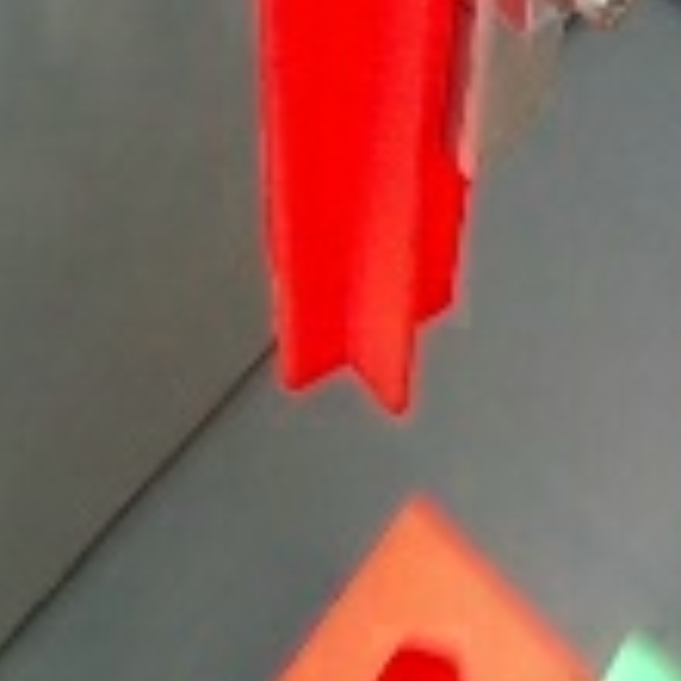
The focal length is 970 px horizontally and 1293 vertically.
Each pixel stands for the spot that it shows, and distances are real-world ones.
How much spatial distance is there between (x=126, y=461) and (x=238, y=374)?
0.196 ft

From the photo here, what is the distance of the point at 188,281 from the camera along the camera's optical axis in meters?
0.438

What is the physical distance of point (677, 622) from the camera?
41.3 cm

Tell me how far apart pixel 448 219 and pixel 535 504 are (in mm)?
296

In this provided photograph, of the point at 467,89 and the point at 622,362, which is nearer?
the point at 467,89

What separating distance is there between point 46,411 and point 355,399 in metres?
0.140

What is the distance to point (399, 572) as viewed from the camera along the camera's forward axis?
0.370m

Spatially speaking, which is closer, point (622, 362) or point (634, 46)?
point (622, 362)

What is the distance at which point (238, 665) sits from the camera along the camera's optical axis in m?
0.407

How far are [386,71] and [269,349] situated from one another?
0.338m

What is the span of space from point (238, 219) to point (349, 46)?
0.320m

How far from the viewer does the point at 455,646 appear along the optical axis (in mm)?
357

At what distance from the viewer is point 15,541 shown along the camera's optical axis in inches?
15.91

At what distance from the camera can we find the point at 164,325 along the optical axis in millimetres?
433

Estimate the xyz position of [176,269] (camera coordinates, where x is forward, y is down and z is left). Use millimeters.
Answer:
(434, -24, 73)

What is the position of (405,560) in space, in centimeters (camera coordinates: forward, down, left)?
(37.1, 6.1, -2.5)

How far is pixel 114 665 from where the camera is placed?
1.336 ft

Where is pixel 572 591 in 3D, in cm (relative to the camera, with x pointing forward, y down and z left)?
(41.9, 8.0, -9.9)

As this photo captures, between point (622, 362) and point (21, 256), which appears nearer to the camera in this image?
point (21, 256)

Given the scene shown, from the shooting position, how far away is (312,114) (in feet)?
0.459

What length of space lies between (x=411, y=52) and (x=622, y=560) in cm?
33.3

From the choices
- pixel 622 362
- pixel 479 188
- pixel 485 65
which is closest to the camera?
pixel 485 65

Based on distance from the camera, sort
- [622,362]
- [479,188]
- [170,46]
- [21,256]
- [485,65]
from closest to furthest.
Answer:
[485,65], [21,256], [170,46], [622,362], [479,188]
